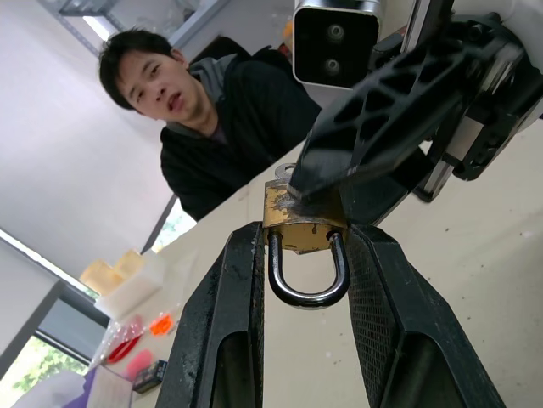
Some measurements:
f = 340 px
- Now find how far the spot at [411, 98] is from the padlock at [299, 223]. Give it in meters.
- Approximately 0.05 meters
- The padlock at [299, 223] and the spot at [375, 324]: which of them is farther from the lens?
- The padlock at [299, 223]
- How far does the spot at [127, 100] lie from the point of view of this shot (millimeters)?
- Approximately 825 millimeters
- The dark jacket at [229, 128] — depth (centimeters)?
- Approximately 87 centimeters
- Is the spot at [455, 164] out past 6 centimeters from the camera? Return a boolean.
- True
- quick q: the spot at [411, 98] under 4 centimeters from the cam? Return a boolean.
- False
